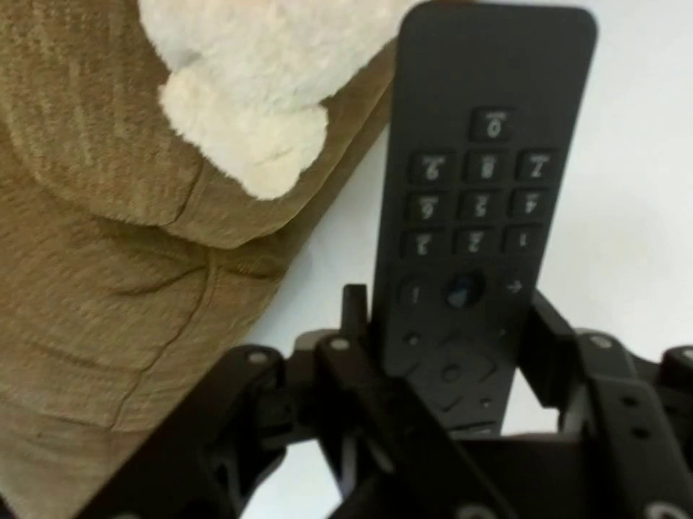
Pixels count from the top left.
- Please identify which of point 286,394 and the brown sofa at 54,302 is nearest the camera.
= point 286,394
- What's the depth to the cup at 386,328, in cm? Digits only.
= cup not found
